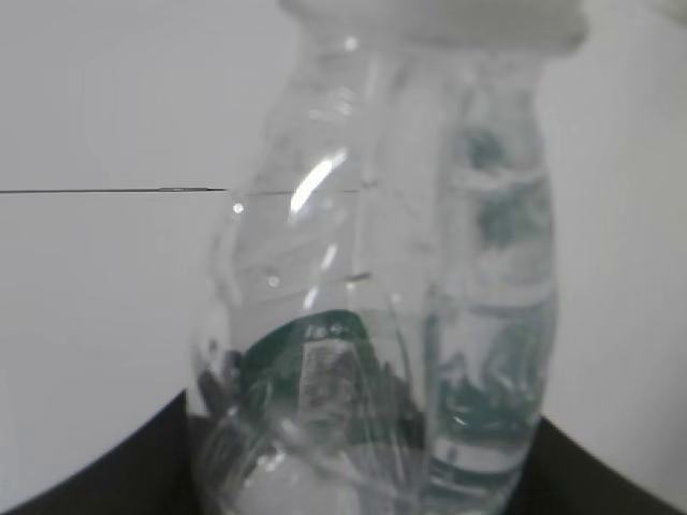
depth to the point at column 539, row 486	7.3 cm
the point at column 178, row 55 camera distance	26.6 cm
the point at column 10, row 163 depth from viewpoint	24.1 cm
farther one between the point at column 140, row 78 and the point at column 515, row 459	the point at column 140, row 78
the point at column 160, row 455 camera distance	7.7 cm
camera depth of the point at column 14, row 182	23.9 cm
